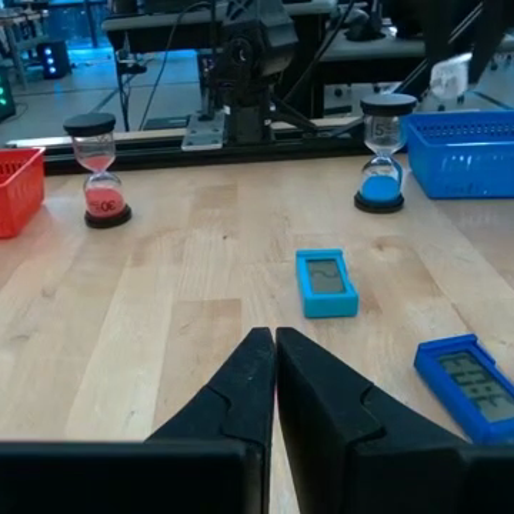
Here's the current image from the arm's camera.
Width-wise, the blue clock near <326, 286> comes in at thirty-five millimetres.
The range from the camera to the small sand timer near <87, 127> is four hundred three millimetres.
